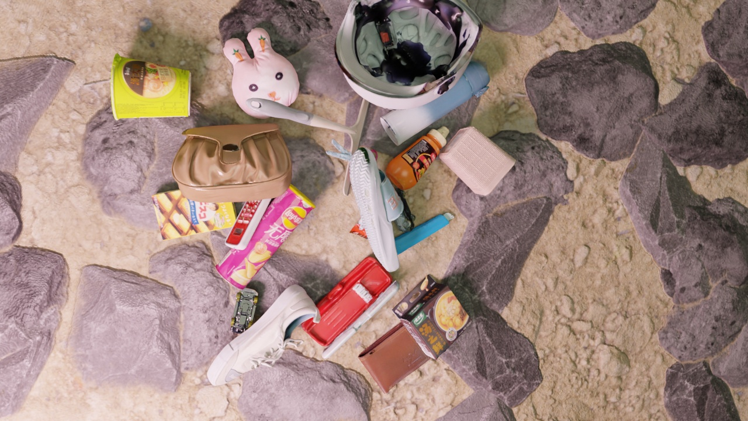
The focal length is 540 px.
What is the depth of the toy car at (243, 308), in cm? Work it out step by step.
Opposite edges: (249, 288), (239, 334)
Actual size parallel to the image plane ~ 9.1 cm
Apparent size = sqrt((249 - 239)**2 + (334 - 288)**2) = 47 px
Distance from the camera = focal length * actual size / apparent size = 540 * 9.1 / 47 = 104.6 cm
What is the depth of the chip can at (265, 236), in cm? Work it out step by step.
Opposite edges: (303, 193), (226, 280)
Actual size parallel to the image plane ~ 21.8 cm
Apparent size = sqrt((303 - 226)**2 + (280 - 193)**2) = 116 px
Distance from the camera = focal length * actual size / apparent size = 540 * 21.8 / 116 = 101.5 cm
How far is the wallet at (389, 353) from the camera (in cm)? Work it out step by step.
Opposite edges: (370, 375), (415, 340)
Actual size parallel to the image plane ~ 11.7 cm
Apparent size = sqrt((415 - 370)**2 + (375 - 340)**2) = 57 px
Distance from the camera = focal length * actual size / apparent size = 540 * 11.7 / 57 = 110.8 cm
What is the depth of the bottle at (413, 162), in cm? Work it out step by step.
Opposite edges: (392, 183), (447, 128)
Actual size parallel to the image plane ~ 15.2 cm
Apparent size = sqrt((447 - 392)**2 + (183 - 128)**2) = 78 px
Distance from the camera = focal length * actual size / apparent size = 540 * 15.2 / 78 = 105.2 cm
